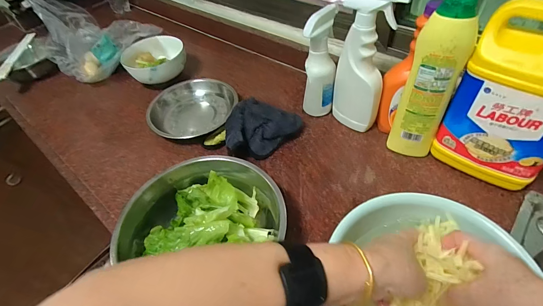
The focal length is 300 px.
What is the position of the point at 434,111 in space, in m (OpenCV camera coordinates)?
(0.245, -0.063, 0.446)

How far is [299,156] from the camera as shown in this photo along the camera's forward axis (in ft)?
1.82

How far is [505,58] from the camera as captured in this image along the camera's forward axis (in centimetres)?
35.5

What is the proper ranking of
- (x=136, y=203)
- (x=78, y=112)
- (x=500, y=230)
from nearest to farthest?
(x=500, y=230)
(x=136, y=203)
(x=78, y=112)

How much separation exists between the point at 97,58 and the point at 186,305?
819mm

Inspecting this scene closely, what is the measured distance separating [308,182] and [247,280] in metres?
0.34

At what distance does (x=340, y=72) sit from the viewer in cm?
53.6

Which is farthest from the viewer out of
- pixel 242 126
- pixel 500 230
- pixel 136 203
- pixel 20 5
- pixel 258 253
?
pixel 20 5

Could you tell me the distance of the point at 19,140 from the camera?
886 millimetres

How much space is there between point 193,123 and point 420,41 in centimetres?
45.4

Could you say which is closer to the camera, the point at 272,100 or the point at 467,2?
the point at 467,2

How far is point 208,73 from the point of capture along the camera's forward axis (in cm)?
77.3

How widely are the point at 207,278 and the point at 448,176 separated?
462mm

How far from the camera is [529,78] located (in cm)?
34.6

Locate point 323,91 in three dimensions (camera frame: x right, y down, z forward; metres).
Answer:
(0.100, -0.117, 0.569)

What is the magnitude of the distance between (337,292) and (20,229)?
1.34 meters

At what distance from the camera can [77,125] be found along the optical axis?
2.311ft

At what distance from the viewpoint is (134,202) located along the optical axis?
44.0 cm

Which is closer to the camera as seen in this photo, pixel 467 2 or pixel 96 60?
pixel 467 2

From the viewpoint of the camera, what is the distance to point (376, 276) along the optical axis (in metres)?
0.24

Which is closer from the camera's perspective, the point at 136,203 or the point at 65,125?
the point at 136,203

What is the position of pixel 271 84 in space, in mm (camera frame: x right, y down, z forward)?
(1, -163, 707)

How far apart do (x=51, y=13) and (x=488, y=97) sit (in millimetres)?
920
